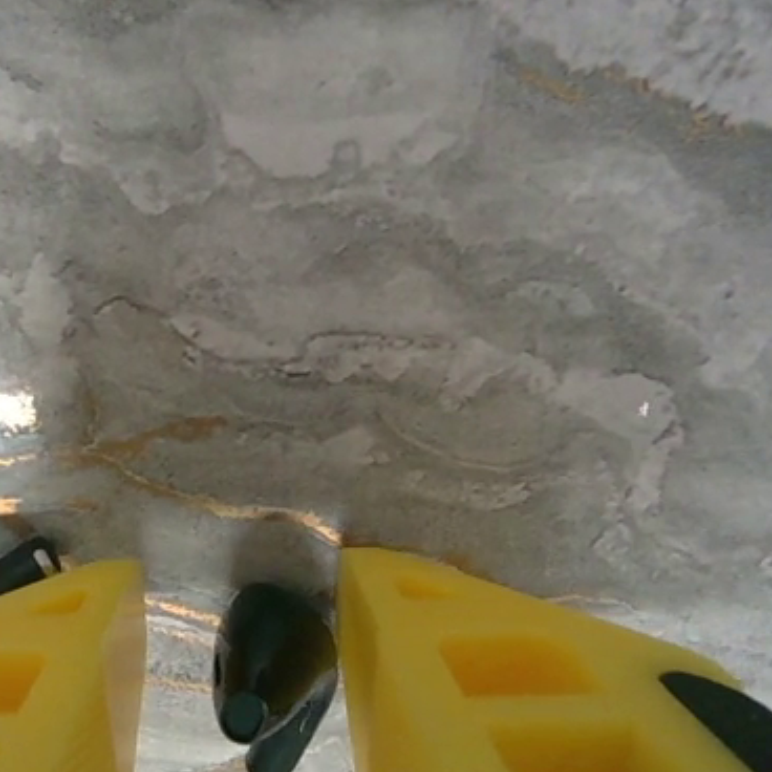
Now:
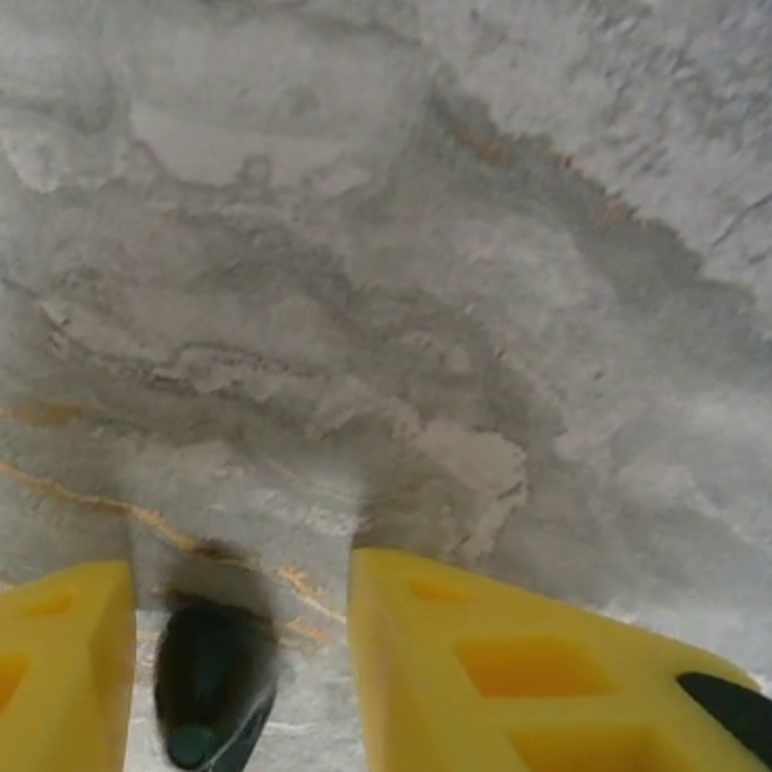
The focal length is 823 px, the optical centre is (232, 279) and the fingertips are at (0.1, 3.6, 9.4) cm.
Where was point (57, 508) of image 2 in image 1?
[216, 523]
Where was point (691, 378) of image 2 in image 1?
out of view
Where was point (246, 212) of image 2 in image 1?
[344, 196]
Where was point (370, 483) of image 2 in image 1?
[517, 448]
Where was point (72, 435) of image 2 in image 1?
[219, 445]
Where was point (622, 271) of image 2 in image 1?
[727, 181]
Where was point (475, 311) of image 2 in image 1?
[585, 251]
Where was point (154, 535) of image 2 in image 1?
[313, 537]
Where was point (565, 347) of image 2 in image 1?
[686, 270]
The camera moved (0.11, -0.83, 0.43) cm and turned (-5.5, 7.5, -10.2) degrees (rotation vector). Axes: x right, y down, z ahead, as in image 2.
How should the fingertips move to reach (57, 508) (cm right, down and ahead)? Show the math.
Same point in image 1: (216, 523)
Lens distortion: small
With the camera's turn undone = (216, 523) rotated by (5.5, -7.5, 10.2) degrees = (74, 426)
Shift in y = 426 - 508 = -82 px
Pixels from centre = 426 - 279 = 147 px
Depth = (focal length · move down - pixels from centre · move ahead) / shift = (823 · (-0.83) - 147 · 0.43) / (-82) = (-683.09 - 63.21) / (-82) = -746.3 / (-82) = 9.1 cm
Right of the camera = (x - centre x) · depth / focal length = (57 - 232) · 9.1 / 823 = -1.9 cm
Down from the camera = (y - centre y) · depth / focal length = (508 - 279) · 9.1 / 823 = 2.5 cm
From the fingertips = (right, down, depth) - fingertips = (-1.9, 2.5, 9.1) - (0.1, 3.6, 9.4) = (-2.0, -1.1, -0.3) cm
Would closing now pinch that exact spot? maybe
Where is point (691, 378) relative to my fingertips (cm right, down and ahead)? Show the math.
Same point in image 1: out of view, so can't triangulate
Depth by eye ≈ 8.0 cm
Right of the camera = (x - centre x) · depth / focal length = (691 - 232) · 8.0 / 823 = 4.5 cm
Down from the camera = (y - centre y) · depth / focal length = (378 - 279) · 8.0 / 823 = 1.0 cm
From the fingertips = (right, down, depth) - fingertips = (4.5, 1.0, 8.0) - (0.1, 3.6, 9.4) = (4.4, -2.6, -1.4) cm
Would closing now pinch that exact spot? no
